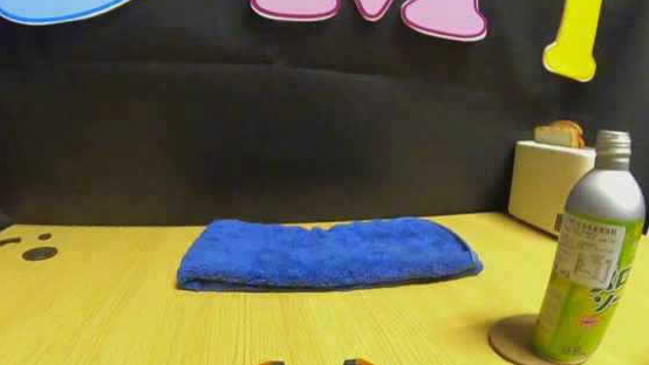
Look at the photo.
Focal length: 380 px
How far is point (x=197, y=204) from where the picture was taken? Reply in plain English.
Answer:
The camera sees point (x=197, y=204) at a depth of 53.0 cm.
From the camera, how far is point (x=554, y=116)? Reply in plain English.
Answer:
The camera is separated from point (x=554, y=116) by 61.5 cm.
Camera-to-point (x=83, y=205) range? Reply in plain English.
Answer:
Measured from the camera, point (x=83, y=205) is 48.9 cm away.
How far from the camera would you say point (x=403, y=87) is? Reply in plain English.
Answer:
In camera coordinates, point (x=403, y=87) has a depth of 53.0 cm.
